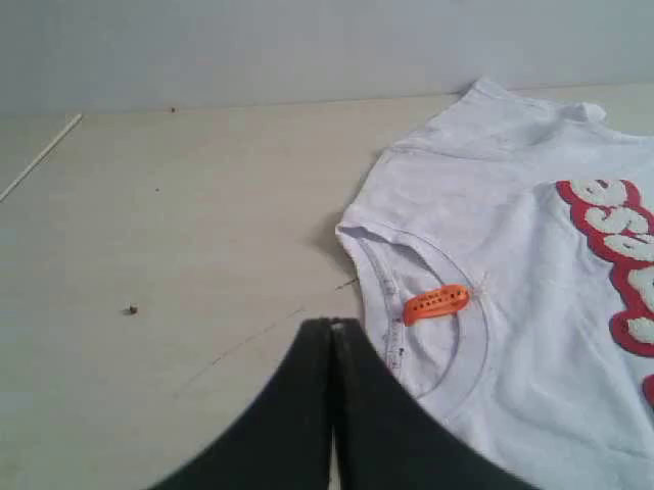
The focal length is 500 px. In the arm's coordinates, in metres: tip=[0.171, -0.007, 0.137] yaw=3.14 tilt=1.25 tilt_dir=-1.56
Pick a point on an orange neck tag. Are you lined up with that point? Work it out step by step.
Orange neck tag: at (437, 303)
Spot straight below the gripper: below the image
Gap right in the image ~ 0.070 m
Gap up in the image ~ 0.164 m
Image right, in the arm's axes = (cos(yaw), sin(yaw)) = (cos(3.14), sin(3.14)) = (-1.000, 0.002)
Image up, in the arm's axes = (-sin(yaw), cos(yaw)) = (-0.002, -1.000)
Move = gap right * image right + gap up * image up = 0.070 * (-1.000, 0.002) + 0.164 * (-0.002, -1.000) = (-0.070, -0.164) m
New position = tip + move = (0.171, -0.007) + (-0.070, -0.164) = (0.101, -0.171) m
Length of the move = sqrt((-0.070)**2 + (-0.164)**2) = 0.178 m
Lined up (within 0.02 m)? 0.178 >= 0.02, so no
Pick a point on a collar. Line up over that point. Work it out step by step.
Collar: at (383, 295)
Spot straight below the gripper: below the image
Gap right in the image ~ 0.035 m
Gap up in the image ~ 0.183 m
Image right, in the arm's axes = (cos(yaw), sin(yaw)) = (cos(3.14), sin(3.14)) = (-1.000, 0.002)
Image up, in the arm's axes = (-sin(yaw), cos(yaw)) = (-0.002, -1.000)
Move = gap right * image right + gap up * image up = 0.035 * (-1.000, 0.002) + 0.183 * (-0.002, -1.000) = (-0.035, -0.183) m
New position = tip + move = (0.171, -0.007) + (-0.035, -0.183) = (0.136, -0.190) m
Length of the move = sqrt((-0.035)**2 + (-0.183)**2) = 0.186 m
Already lined up (within 0.02 m)? 0.186 >= 0.02, so no
